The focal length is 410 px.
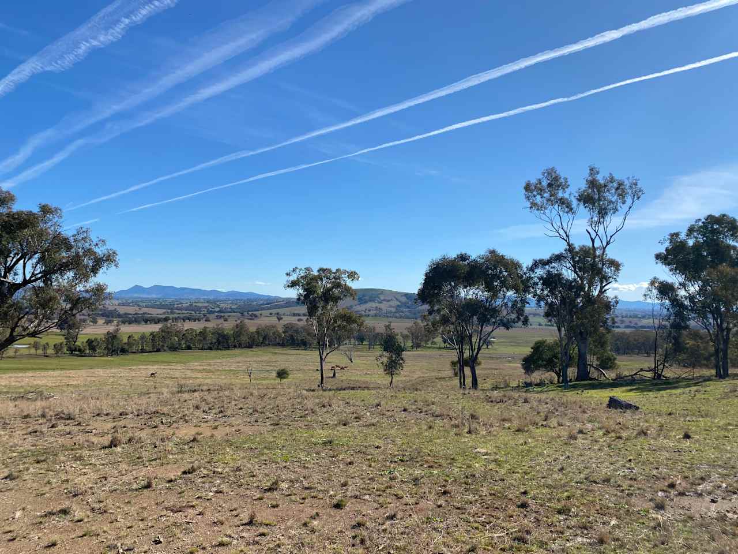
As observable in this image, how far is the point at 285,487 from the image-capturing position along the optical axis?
37.1ft

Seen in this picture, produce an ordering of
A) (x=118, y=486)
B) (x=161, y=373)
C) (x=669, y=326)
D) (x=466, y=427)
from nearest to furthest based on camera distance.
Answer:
(x=118, y=486)
(x=466, y=427)
(x=669, y=326)
(x=161, y=373)

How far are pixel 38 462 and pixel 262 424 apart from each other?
29.0 ft

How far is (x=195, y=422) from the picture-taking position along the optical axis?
2116 cm

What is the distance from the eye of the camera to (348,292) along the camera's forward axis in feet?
158

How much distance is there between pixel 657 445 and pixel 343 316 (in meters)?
36.5

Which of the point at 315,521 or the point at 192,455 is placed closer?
the point at 315,521

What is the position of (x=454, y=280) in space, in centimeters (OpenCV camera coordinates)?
(906, 34, 4388)

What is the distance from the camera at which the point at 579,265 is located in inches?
1805

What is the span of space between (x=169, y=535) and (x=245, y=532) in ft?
5.06

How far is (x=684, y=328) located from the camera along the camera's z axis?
4928 centimetres

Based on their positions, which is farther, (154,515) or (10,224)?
(10,224)

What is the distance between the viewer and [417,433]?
58.3 feet

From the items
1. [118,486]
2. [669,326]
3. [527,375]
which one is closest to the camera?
[118,486]

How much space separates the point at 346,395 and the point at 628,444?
20.4 metres

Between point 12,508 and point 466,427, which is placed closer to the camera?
point 12,508

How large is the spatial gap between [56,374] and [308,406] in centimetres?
6950

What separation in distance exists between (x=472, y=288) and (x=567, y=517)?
36422mm

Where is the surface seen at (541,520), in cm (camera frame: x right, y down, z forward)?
(370, 522, 891)

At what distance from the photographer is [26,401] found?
28.4 meters

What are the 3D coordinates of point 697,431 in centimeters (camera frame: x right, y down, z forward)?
(1316, 617, 1659)

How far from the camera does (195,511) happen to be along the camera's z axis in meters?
9.76

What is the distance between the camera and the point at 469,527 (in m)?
8.70
